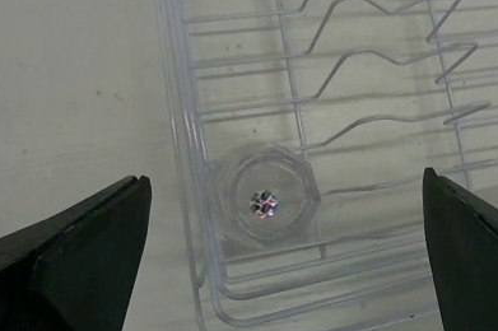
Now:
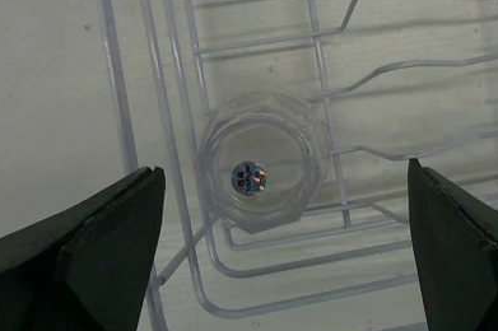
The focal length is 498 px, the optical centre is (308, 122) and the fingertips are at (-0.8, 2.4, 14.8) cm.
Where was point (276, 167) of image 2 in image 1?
[281, 197]
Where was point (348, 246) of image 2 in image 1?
[323, 277]
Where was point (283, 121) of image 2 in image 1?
[288, 160]
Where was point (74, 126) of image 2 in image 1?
[83, 178]
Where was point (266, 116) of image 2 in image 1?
[276, 155]
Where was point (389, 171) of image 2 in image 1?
[352, 215]
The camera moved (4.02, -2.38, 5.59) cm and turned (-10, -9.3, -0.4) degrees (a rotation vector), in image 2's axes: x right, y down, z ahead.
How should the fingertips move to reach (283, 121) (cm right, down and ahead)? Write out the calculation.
Match in image 1: (288, 160)
Lens distortion: small
Corrected for the turn = (288, 160) rotated by (10, 9.3, 0.4) degrees = (369, 73)
Shift in x = 369 − 283 = 86 px
Pixels from centre = 369 − 308 = 61 px
Depth = (focal length × move right − pixels from centre × move ahead) / shift = (498 × 4.02 − 61 × 5.59) / 86 = (2001.96 − 340.99) / 86 = 1660.97 / 86 = 19.3 cm
Right of the camera = (x − centre x) × depth / focal length = (283 − 308) × 19.3 / 498 = -1.0 cm
Down from the camera = (y − centre y) × depth / focal length = (121 − 122) × 19.3 / 498 = 0.0 cm
From the fingertips = (right, down, depth) − fingertips = (-1.0, 0.0, 19.3) − (-0.8, 2.4, 14.8) = (-0.2, -2.4, 4.5) cm
Between the fingers? no
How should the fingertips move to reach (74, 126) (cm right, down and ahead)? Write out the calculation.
Match in image 1: (83, 178)
Lens distortion: small
Corrected for the turn = (83, 178) rotated by (10, 9.3, 0.4) degrees = (175, 89)
Shift in x = 175 − 74 = 101 px
Pixels from centre = 175 − 308 = -133 px
Depth = (focal length × move right − pixels from centre × move ahead) / shift = (498 × 4.02 − (-133) × 5.59) / 101 = (2001.96 − (-743.47)) / 101 = 2745.43 / 101 = 27.2 cm
Right of the camera = (x − centre x) × depth / focal length = (74 − 308) × 27.2 / 498 = -12.8 cm
Down from the camera = (y − centre y) × depth / focal length = (126 − 122) × 27.2 / 498 = 0.2 cm
From the fingertips = (right, down, depth) − fingertips = (-12.8, 0.2, 27.2) − (-0.8, 2.4, 14.8) = (-12.0, -2.2, 12.4) cm
Between the fingers? no
